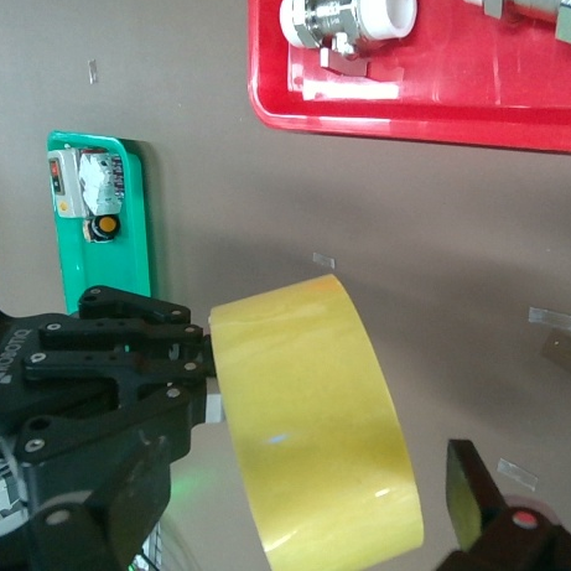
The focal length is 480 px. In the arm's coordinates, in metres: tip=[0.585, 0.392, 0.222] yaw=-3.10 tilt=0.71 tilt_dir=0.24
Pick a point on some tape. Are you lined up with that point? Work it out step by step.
Tape: pixel (317, 410)
Going straight down, the gripper lands at: (363, 416)
Gap right in the image ~ -0.015 m
Gap up in the image ~ 0.002 m
Image right, in the arm's axes = (cos(yaw), sin(yaw)) = (cos(-3.10), sin(-3.10)) = (-0.999, -0.042)
Image up, in the arm's axes = (-sin(yaw), cos(yaw)) = (0.042, -0.999)
Move = gap right * image right + gap up * image up = -0.015 * (-0.999, -0.042) + 0.002 * (0.042, -0.999) = (0.015, -0.001) m
Target = tip + move = (0.585, 0.392) + (0.015, -0.001) = (0.600, 0.391) m
Distance to move = sqrt(0.015**2 + (-0.001)**2) = 0.015 m
Lined up (within 0.02 m)? 0.015 < 0.02, so yes
